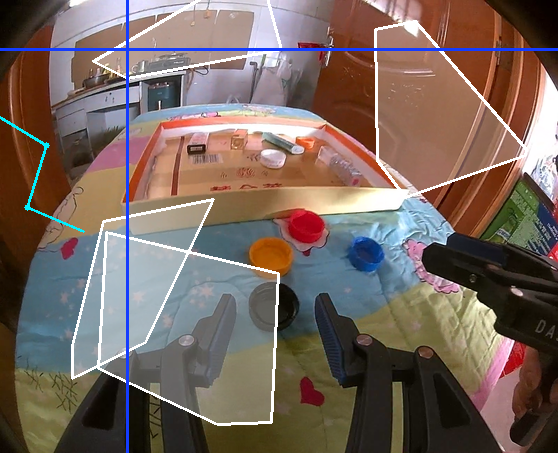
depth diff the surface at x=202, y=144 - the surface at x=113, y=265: 11.2 centimeters.
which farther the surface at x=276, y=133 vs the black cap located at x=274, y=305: The surface at x=276, y=133.
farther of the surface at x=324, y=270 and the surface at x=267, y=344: The surface at x=324, y=270.
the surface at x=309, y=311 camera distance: 13.5 centimeters.
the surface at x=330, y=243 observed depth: 17.9 centimeters.
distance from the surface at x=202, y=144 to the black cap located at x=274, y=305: 21.9 centimeters.
